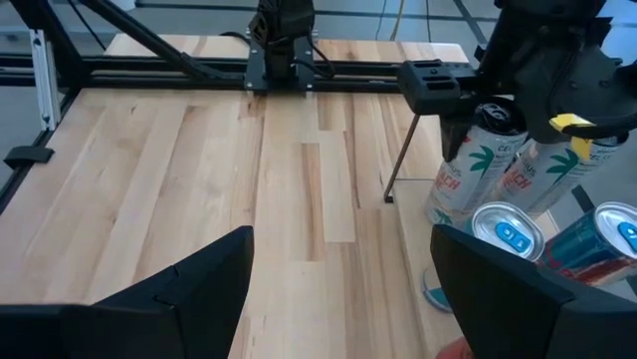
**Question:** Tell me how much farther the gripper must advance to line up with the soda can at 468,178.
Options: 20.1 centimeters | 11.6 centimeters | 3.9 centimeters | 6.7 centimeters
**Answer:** 20.1 centimeters

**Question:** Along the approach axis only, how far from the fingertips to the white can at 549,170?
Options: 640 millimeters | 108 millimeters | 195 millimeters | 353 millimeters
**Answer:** 195 millimeters

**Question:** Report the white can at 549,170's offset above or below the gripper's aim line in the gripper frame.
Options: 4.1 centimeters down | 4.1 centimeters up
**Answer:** 4.1 centimeters down

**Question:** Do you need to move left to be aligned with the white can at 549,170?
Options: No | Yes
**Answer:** No

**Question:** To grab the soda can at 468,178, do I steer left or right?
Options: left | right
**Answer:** right

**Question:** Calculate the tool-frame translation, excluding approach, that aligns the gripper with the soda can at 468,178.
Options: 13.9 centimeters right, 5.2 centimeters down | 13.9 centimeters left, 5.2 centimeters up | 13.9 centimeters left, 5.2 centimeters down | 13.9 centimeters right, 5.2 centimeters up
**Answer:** 13.9 centimeters right, 5.2 centimeters down

